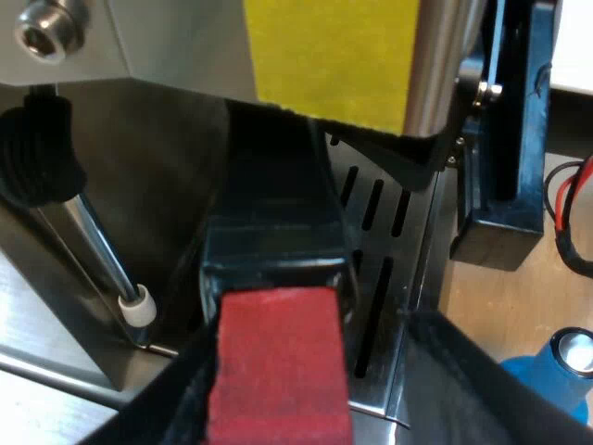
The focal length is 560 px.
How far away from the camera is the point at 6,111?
14.5cm

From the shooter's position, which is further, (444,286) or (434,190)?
(434,190)

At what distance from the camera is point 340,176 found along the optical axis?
31.1cm

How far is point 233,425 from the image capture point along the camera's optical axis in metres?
0.083

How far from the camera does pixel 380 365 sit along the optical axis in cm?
24.4

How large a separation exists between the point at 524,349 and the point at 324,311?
0.250 metres

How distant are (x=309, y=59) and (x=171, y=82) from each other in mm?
28

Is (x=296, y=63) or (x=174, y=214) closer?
(x=296, y=63)

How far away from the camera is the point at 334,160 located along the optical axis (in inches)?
12.52

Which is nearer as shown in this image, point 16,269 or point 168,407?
point 168,407

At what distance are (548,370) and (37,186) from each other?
20.9 centimetres

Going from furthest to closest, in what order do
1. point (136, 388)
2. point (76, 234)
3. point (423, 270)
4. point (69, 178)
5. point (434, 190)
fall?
point (434, 190) > point (423, 270) > point (136, 388) > point (76, 234) > point (69, 178)

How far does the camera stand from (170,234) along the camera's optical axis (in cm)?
25.7

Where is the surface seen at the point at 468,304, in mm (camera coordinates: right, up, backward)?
(95, -39, -326)

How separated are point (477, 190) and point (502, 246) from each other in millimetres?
17

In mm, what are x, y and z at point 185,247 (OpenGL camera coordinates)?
(-58, -6, -278)

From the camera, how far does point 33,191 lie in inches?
5.96

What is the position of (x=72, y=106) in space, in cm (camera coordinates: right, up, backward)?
(-7.1, 4.0, -17.4)

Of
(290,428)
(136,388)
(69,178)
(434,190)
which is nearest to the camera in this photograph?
(290,428)

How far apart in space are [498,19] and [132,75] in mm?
124

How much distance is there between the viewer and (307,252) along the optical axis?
100 millimetres

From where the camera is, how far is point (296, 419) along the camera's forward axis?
0.267 ft
